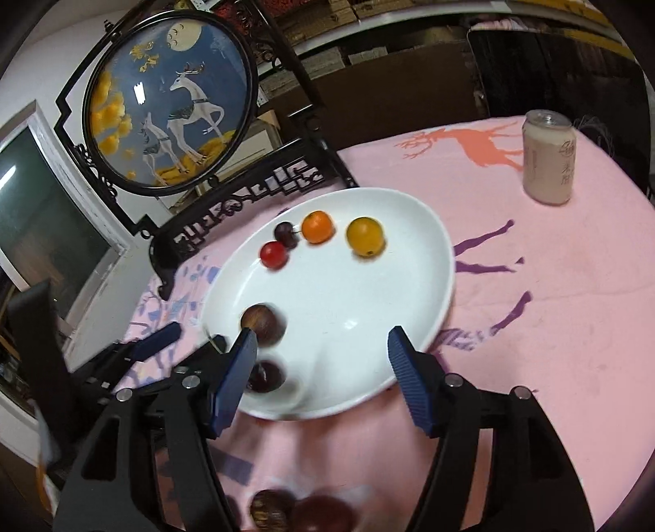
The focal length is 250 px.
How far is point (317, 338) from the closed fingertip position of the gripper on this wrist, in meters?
0.079

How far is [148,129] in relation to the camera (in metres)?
0.269

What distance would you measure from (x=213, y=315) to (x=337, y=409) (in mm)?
183

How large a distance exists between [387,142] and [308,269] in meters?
0.300

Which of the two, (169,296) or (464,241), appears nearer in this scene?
(464,241)

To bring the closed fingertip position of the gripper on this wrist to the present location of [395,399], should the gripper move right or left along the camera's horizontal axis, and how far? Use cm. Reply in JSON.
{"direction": "right", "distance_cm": 4.7}

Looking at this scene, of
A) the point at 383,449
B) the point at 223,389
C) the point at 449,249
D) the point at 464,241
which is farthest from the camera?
the point at 464,241

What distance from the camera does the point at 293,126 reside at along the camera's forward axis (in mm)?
321

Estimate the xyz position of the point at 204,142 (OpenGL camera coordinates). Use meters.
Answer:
(-0.178, 0.185, -0.310)

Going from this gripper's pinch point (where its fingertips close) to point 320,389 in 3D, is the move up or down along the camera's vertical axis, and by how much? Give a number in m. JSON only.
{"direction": "down", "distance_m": 0.053}

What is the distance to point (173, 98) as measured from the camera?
0.253m

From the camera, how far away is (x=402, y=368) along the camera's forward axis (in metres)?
0.097

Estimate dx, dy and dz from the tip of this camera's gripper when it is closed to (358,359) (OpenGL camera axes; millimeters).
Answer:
(24, -31, -45)

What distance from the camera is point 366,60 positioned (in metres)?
0.724

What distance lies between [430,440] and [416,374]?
8.4 centimetres

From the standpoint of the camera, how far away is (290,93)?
878mm

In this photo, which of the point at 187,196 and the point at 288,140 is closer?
the point at 288,140

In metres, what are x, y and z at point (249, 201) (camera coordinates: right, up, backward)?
(-0.122, 0.107, -0.392)

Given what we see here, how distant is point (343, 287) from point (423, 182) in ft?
0.584

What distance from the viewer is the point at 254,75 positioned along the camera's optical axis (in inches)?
10.40

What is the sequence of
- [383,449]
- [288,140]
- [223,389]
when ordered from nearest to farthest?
[223,389] < [383,449] < [288,140]

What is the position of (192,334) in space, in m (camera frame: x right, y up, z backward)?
(-0.171, -0.087, -0.286)

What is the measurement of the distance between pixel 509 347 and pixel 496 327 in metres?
0.019

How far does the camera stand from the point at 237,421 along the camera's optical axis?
18.2 cm

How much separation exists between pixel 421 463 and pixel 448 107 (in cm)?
102.6

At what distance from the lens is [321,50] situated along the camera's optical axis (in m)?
0.733

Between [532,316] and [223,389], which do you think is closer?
[223,389]
